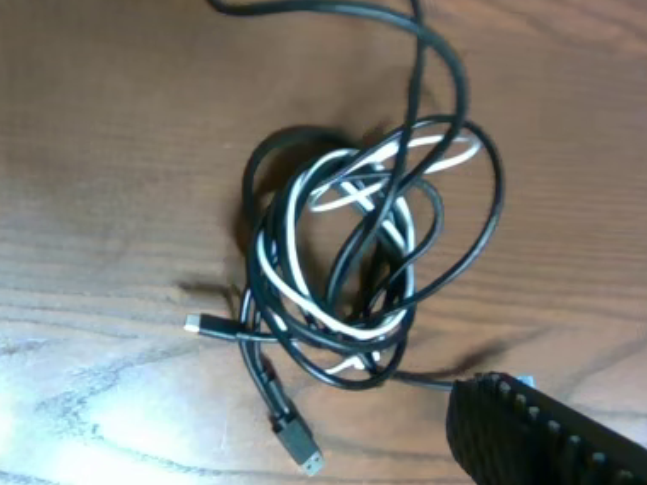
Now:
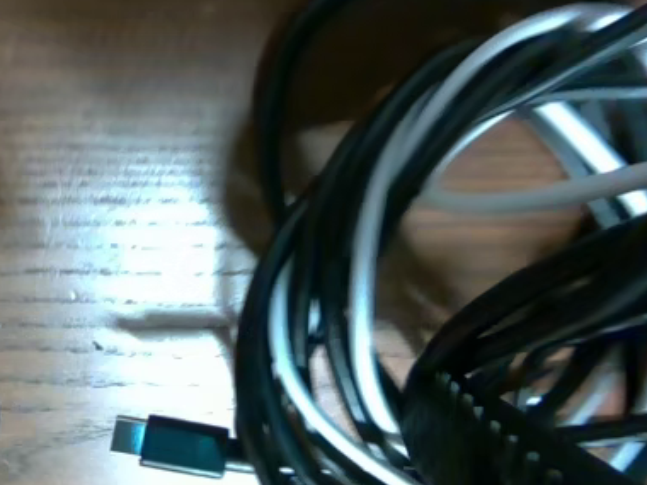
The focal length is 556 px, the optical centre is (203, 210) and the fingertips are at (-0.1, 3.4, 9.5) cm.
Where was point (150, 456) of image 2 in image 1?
[204, 328]
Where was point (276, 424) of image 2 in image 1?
[260, 298]
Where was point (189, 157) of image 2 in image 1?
[214, 207]
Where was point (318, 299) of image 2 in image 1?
[275, 240]
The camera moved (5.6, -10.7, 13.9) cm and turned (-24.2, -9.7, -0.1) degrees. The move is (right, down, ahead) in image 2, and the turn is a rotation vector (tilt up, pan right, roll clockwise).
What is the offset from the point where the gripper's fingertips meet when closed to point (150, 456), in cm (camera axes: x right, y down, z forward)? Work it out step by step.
In image 1: (204, 328)
Lens distortion: small
With the camera's turn undone = (204, 328) rotated by (24.2, 9.7, 0.1) degrees = (301, 89)
Shift in y = 89 - 456 = -367 px
Pixels from centre = 89 - 210 = -121 px
Depth = (focal length * move down - pixels from centre * move ahead) / shift = (556 * (-10.7) - (-121) * 13.9) / (-367) = (-5949.2 - (-1681.9)) / (-367) = -4267.3 / (-367) = 11.6 cm
Right of the camera = (x - centre x) * depth / focal length = (150 - 203) * 11.6 / 556 = -1.1 cm
Down from the camera = (y - centre y) * depth / focal length = (456 - 210) * 11.6 / 556 = 5.1 cm
Offset = (right, down, depth) - fingertips = (-1.1, 5.1, 11.6) - (-0.1, 3.4, 9.5) = (-1.0, 1.7, 2.1) cm
Between the fingers? no
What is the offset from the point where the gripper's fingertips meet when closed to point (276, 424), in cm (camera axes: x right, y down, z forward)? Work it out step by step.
In image 1: (260, 298)
Lens distortion: small
With the camera's turn undone = (260, 298) rotated by (24.2, 9.7, 0.1) degrees = (362, 57)
Shift in y = 57 - 424 = -367 px
Pixels from centre = 57 - 210 = -153 px
Depth = (focal length * move down - pixels from centre * move ahead) / shift = (556 * (-10.7) - (-153) * 13.9) / (-367) = (-5949.2 - (-2126.7)) / (-367) = -3822.5 / (-367) = 10.4 cm
Right of the camera = (x - centre x) * depth / focal length = (276 - 203) * 10.4 / 556 = 1.4 cm
Down from the camera = (y - centre y) * depth / focal length = (424 - 210) * 10.4 / 556 = 4.0 cm
Offset = (right, down, depth) - fingertips = (1.4, 4.0, 10.4) - (-0.1, 3.4, 9.5) = (1.5, 0.6, 0.9) cm
Between the fingers? yes
